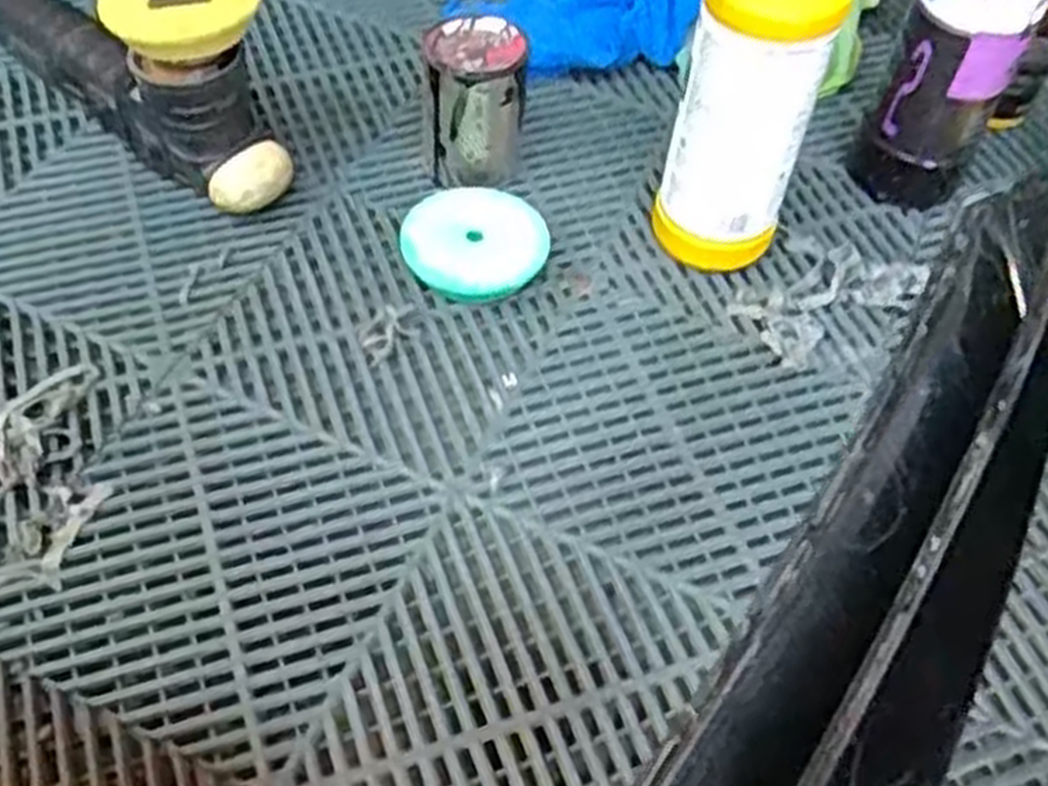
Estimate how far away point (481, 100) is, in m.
0.74
